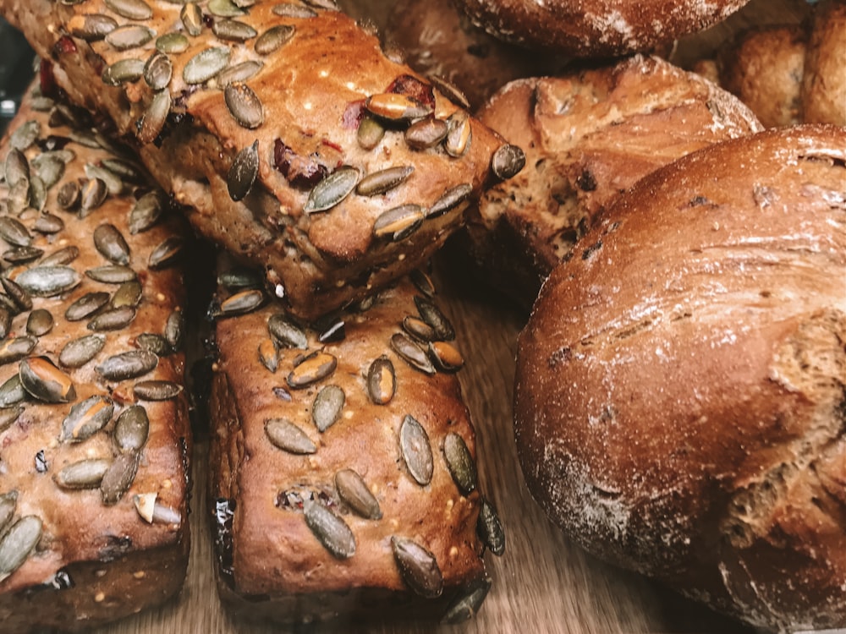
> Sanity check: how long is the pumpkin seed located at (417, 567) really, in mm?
16 millimeters end to end.
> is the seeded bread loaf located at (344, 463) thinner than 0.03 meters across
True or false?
False
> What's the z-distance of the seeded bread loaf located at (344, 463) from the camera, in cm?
The depth is 25.9 centimeters.
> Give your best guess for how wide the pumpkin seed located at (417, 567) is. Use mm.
8 millimeters, roughly.
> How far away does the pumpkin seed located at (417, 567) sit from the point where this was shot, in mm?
254 millimeters, roughly.
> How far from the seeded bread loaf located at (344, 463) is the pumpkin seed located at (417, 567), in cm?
Approximately 2.8 centimeters.
